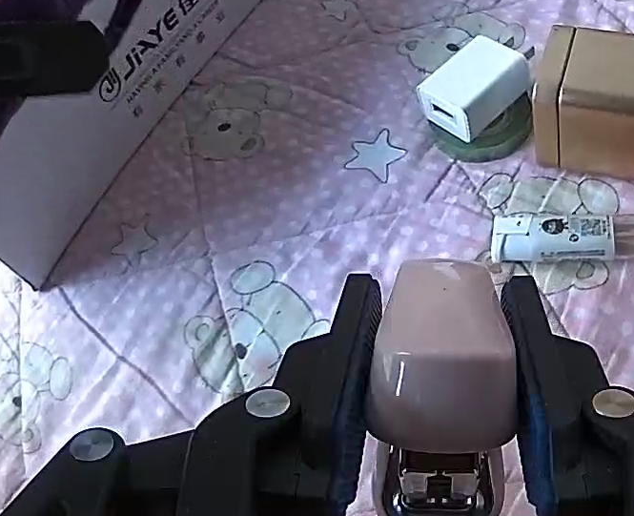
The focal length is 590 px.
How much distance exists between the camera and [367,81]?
0.293 meters

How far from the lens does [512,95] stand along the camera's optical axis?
0.783ft

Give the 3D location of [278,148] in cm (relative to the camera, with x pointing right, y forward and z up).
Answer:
(-1.9, 28.8, 5.4)

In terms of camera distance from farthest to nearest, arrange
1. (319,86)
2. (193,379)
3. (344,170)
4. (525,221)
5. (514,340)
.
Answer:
1. (319,86)
2. (344,170)
3. (193,379)
4. (525,221)
5. (514,340)

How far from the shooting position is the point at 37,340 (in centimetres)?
27.6

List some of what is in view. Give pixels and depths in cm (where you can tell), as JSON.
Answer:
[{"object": "pink stapler", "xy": [444, 353], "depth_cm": 8.9}, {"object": "clear tube", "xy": [594, 236]}, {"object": "white charger", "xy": [473, 91], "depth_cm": 23.0}, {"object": "gold tin", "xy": [599, 100], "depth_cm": 19.0}]

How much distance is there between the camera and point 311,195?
0.266m

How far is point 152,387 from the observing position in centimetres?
24.1

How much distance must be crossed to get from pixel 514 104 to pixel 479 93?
0.027 metres

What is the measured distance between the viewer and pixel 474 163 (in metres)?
0.247

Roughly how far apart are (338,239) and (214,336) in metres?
0.067

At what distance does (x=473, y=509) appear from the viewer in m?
0.091

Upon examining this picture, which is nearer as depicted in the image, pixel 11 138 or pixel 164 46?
pixel 11 138

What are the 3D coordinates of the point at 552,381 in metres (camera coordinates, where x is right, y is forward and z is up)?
(0.035, 0.084, -0.020)

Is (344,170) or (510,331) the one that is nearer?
(510,331)

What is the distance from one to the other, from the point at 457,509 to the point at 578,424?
0.092ft

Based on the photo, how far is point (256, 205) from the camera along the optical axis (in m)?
0.273

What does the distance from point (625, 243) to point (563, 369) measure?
138 millimetres
